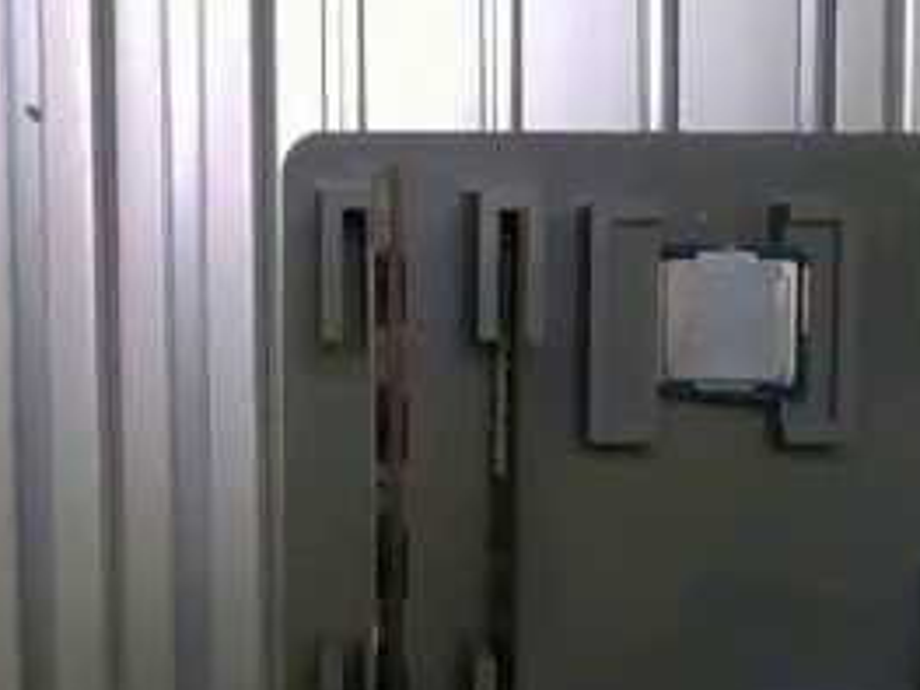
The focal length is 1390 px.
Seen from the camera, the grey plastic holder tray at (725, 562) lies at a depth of 13.5 inches.
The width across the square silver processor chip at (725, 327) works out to 1.3 inches.
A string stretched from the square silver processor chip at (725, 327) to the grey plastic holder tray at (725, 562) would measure 2.3 inches.
